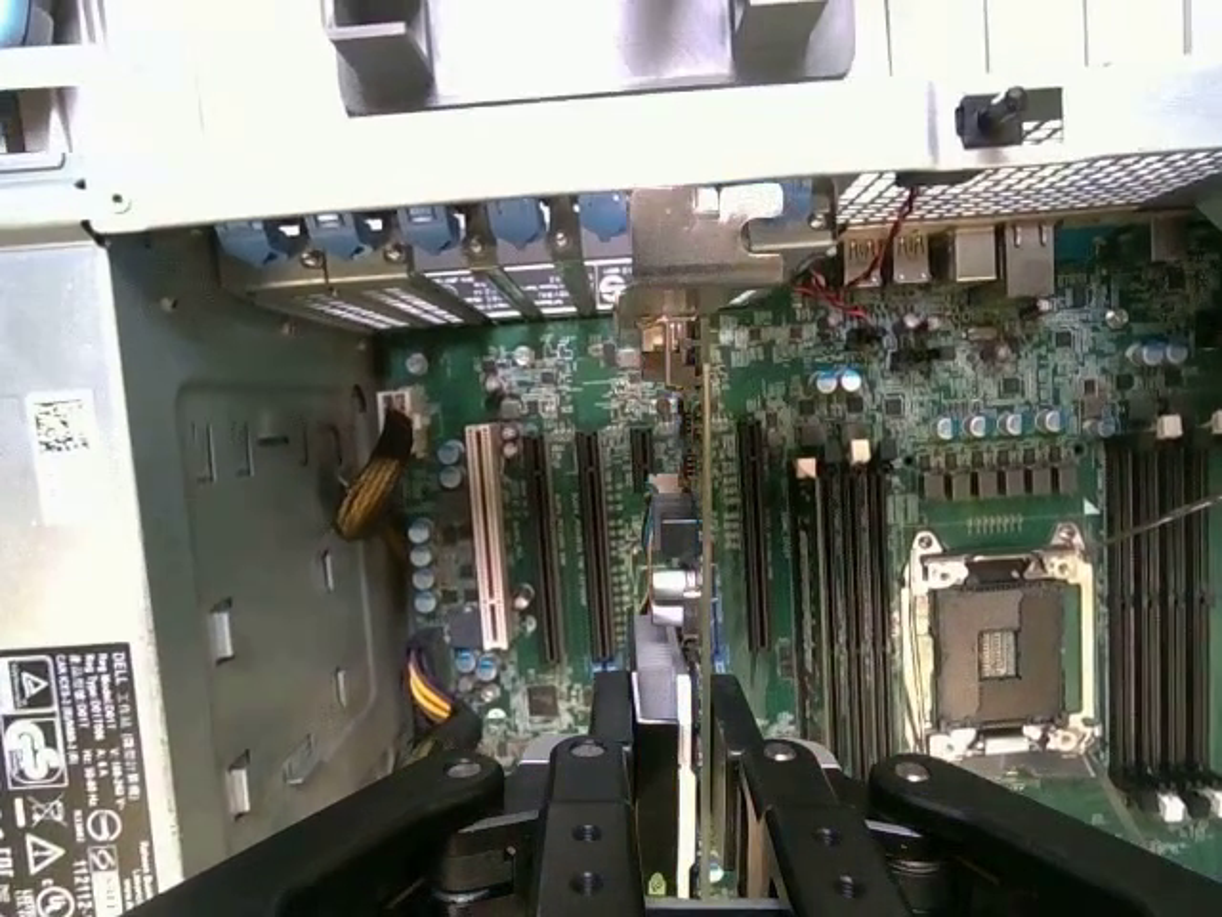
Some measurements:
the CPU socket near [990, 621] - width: 0.08 m.
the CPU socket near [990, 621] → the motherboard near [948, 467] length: 0.06 m.
